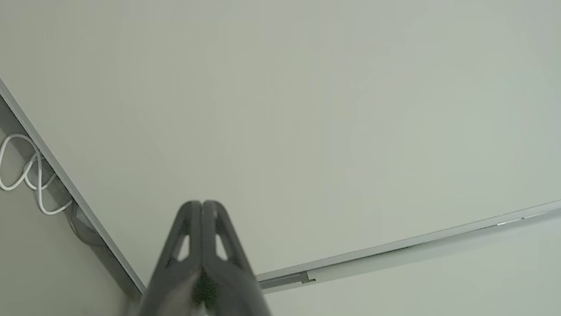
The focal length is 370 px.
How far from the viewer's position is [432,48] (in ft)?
2.271

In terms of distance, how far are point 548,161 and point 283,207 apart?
0.534 m

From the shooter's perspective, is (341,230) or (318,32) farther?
(341,230)

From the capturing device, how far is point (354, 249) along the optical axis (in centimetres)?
90.3

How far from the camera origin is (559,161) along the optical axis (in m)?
0.831

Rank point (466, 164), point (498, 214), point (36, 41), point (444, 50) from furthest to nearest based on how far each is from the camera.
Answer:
1. point (498, 214)
2. point (466, 164)
3. point (444, 50)
4. point (36, 41)

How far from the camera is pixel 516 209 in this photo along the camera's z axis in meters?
0.882

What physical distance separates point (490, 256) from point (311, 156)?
1.661 feet

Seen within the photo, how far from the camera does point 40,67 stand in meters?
0.615

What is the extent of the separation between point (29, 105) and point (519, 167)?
3.226ft

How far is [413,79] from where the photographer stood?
0.715 m

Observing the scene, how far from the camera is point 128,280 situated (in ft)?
3.171

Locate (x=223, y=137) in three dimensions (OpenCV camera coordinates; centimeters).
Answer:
(-11.3, -4.0, 72.7)

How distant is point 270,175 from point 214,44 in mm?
284

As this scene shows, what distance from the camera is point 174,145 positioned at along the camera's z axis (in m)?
0.721

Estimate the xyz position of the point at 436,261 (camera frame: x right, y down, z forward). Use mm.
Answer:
(364, 247, 928)

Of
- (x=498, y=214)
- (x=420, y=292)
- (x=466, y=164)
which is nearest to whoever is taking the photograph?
(x=466, y=164)

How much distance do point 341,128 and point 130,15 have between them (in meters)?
0.435

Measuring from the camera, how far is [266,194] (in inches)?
31.58

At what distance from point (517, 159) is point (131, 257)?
0.867 meters

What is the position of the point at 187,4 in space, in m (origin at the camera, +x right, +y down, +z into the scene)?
(-0.152, -0.252, 0.606)

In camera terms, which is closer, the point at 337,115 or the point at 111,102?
the point at 111,102

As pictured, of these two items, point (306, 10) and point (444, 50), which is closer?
point (306, 10)
